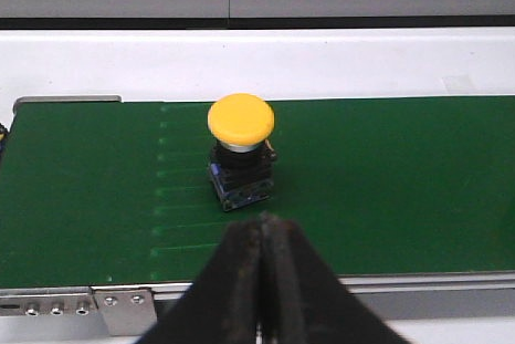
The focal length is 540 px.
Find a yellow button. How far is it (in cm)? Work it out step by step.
Location: (240, 118)
Opposite edges: (208, 119), (273, 119)
Size in the image = 273 − 208 = 65 px
Actual size ≈ 3.8 cm
Depth = focal length × actual size / size in the image = 540 × 3.8 / 65 = 31.6 cm
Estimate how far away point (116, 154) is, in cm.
38.0
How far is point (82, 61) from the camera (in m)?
0.536
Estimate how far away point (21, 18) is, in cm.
56.2
